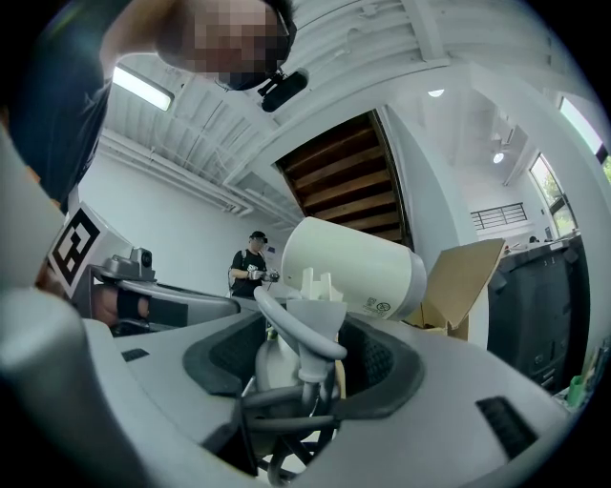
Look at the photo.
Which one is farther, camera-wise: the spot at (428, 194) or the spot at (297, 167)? spot at (297, 167)
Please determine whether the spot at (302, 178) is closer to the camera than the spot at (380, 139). no
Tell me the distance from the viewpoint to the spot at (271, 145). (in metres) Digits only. 1.36
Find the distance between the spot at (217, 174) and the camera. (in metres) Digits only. 2.02
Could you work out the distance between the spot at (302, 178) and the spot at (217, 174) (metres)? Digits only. 1.43
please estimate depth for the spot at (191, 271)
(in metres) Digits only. 1.91
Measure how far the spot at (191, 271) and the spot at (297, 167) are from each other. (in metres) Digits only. 2.22
